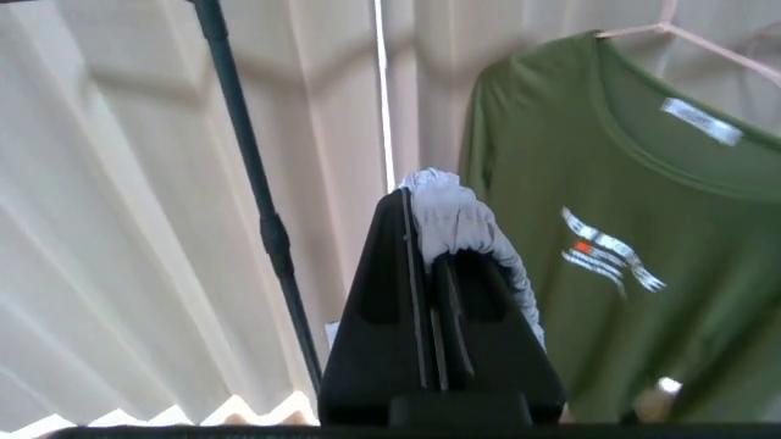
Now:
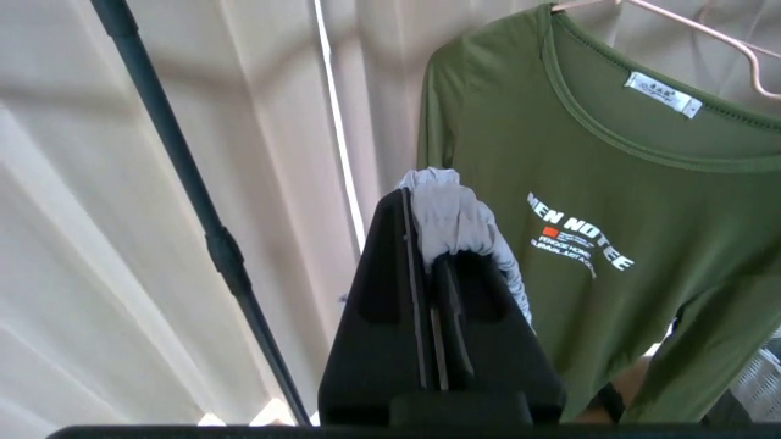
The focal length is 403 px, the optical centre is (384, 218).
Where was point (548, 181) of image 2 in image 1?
[584, 197]
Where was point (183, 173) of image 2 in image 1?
[247, 161]
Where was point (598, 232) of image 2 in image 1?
[630, 251]
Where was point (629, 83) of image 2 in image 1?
[667, 109]
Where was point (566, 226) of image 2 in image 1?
[600, 243]
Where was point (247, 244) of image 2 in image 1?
[291, 233]
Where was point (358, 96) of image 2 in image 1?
[407, 105]
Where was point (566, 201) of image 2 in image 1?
[600, 218]
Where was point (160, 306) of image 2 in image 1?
[205, 285]
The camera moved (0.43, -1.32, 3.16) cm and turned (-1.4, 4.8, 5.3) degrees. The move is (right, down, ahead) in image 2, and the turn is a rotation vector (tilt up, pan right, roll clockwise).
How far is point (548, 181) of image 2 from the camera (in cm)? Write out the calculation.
Match in image 1: (584, 197)
Lens distortion: small
Without the rotation = (584, 197) rotated by (1.4, -4.8, -5.3) degrees = (541, 172)
Shift in y = 172 - 181 = -9 px, too small to triangulate
Estimated depth ~ 46.7 cm
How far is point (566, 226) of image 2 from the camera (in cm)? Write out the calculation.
Match in image 1: (600, 243)
Lens distortion: small
Without the rotation = (600, 243) rotated by (1.4, -4.8, -5.3) degrees = (559, 215)
Shift in y = 215 - 226 = -11 px
Pixels from centre = 215 - 218 = -3 px
Depth = (focal length * move down - pixels from centre * move ahead) / shift = (403 * (-1.32) - (-3) * 3.16) / (-11) = (-531.96 - (-9.48)) / (-11) = -522.48 / (-11) = 47.5 cm
